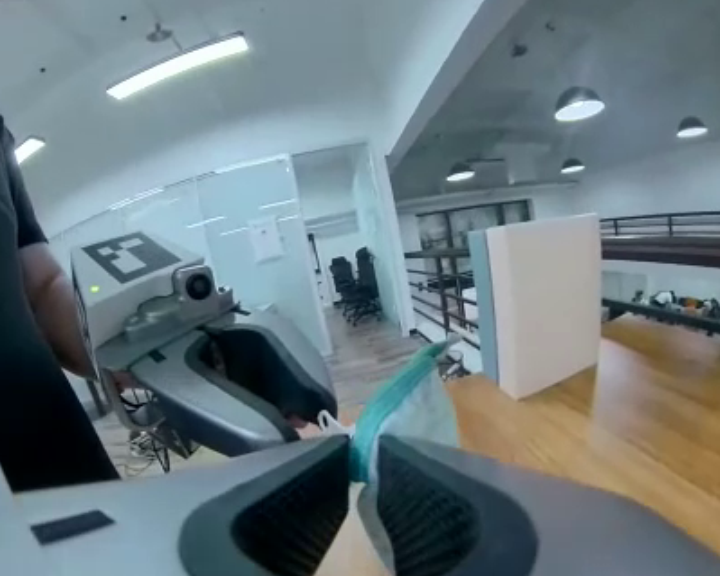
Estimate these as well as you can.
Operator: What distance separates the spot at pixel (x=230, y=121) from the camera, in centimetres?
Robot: 254.6
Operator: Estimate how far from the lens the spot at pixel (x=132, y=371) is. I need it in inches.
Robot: 4.6
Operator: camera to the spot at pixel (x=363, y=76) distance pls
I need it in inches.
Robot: 104.3
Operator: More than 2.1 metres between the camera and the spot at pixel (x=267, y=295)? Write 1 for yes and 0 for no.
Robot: 1
